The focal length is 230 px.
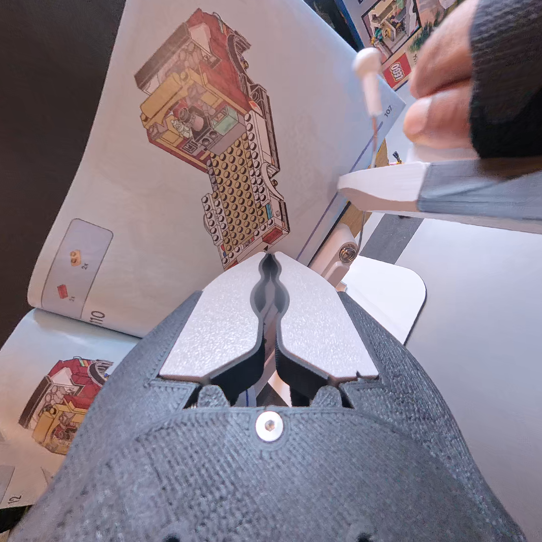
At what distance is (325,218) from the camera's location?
13.9 centimetres

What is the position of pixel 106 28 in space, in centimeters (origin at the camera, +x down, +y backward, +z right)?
(-9.8, -9.2, -6.7)

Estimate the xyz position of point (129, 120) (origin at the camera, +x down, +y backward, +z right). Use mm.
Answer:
(-68, -102, -64)

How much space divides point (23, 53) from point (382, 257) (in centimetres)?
31.6

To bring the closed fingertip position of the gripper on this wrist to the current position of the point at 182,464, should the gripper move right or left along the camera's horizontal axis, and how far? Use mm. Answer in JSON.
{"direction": "left", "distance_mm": 17}

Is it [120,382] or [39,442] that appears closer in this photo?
[120,382]

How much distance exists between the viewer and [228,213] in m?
0.125

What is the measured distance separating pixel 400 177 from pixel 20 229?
158 mm

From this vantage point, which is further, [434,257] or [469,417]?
[434,257]

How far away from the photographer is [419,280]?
0.247 m

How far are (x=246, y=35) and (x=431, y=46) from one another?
0.076 m

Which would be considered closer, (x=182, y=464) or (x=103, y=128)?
(x=182, y=464)

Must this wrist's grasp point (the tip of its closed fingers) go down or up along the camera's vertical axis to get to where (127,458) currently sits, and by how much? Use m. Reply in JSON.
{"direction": "down", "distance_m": 0.046}

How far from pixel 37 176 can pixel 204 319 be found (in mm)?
98

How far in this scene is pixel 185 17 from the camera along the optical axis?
9.4cm

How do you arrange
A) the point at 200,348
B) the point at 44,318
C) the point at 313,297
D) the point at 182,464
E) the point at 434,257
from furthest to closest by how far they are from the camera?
the point at 434,257
the point at 44,318
the point at 313,297
the point at 200,348
the point at 182,464

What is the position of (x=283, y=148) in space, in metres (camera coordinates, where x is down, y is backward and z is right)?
(-0.065, -0.121, 0.007)

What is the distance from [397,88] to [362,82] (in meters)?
0.329

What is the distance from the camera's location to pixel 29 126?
0.306 feet

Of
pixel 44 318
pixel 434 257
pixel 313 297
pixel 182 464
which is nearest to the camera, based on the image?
pixel 182 464

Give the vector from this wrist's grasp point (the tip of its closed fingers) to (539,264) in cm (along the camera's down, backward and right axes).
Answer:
(0.4, -4.6, 22.5)

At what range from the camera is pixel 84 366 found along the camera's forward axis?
0.382 feet

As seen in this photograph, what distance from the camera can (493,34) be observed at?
4.7 cm

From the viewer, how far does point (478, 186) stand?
59mm

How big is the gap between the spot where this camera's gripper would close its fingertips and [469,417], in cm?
22.1

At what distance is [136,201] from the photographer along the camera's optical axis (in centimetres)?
11.2

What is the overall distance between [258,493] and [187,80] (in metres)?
0.144
